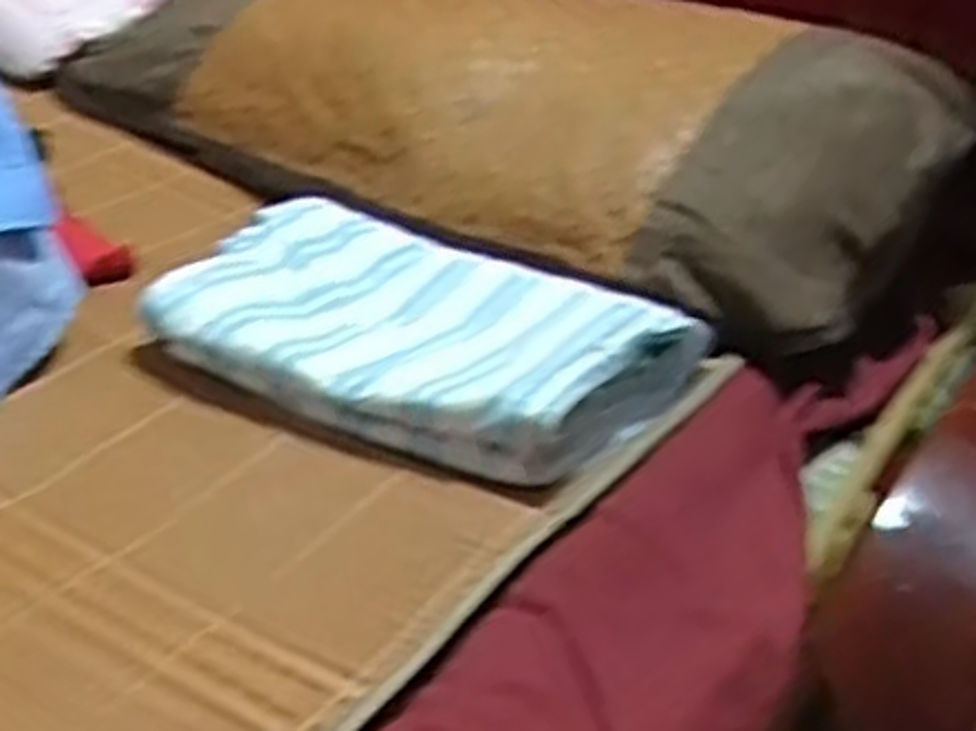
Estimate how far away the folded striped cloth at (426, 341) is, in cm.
80.5
